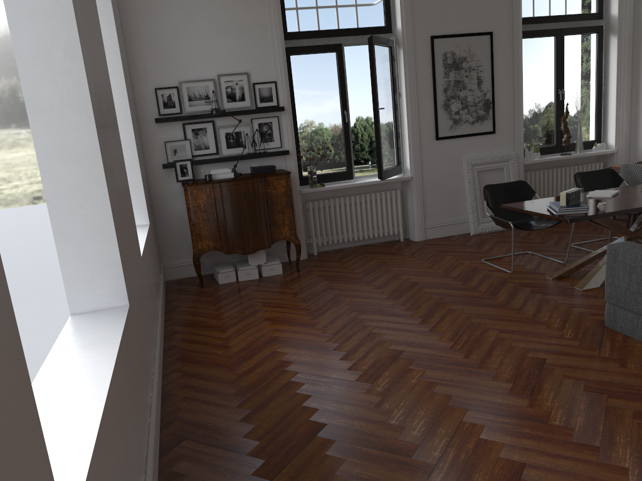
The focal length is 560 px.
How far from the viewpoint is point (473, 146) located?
7.61m

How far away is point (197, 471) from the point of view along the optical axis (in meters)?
2.95

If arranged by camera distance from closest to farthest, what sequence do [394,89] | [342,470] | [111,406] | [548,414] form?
[111,406] < [342,470] < [548,414] < [394,89]

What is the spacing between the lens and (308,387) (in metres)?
3.76

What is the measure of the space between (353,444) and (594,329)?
2.28 metres

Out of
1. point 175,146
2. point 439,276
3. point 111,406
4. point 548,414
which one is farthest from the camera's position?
point 175,146

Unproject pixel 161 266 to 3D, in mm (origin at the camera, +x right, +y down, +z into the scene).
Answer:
(-1924, 167, 6704)

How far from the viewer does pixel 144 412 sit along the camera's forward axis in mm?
2921

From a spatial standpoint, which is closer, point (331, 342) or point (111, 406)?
point (111, 406)

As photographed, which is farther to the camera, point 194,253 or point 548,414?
point 194,253

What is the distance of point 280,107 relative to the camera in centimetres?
668

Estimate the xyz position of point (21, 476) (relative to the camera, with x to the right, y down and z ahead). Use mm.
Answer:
(-546, 408, 1014)

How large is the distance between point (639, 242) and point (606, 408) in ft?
9.50

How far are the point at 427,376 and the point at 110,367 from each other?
2.23m

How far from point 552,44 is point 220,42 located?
471 centimetres

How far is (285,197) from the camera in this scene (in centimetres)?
643

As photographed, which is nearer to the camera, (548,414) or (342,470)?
(342,470)

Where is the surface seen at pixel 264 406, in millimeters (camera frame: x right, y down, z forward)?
(-365, 987, 3571)

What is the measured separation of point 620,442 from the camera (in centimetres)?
284

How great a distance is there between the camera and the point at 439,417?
127 inches

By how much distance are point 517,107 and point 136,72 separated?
16.3ft

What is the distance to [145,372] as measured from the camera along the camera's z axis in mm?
3272

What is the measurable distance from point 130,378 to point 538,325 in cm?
317
